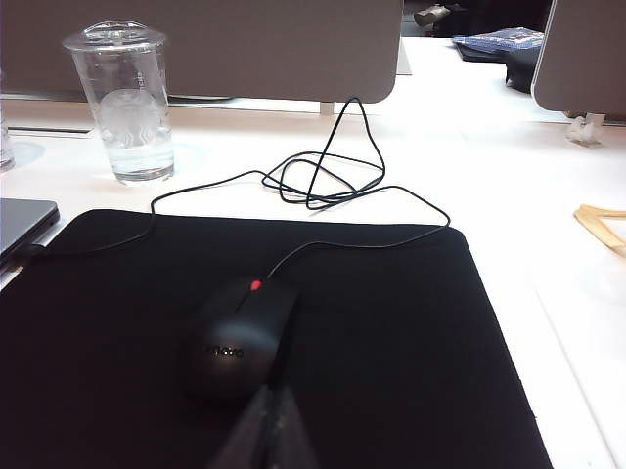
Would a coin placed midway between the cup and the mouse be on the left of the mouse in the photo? Yes
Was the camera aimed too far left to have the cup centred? No
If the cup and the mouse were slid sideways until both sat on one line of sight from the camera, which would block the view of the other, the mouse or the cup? The mouse
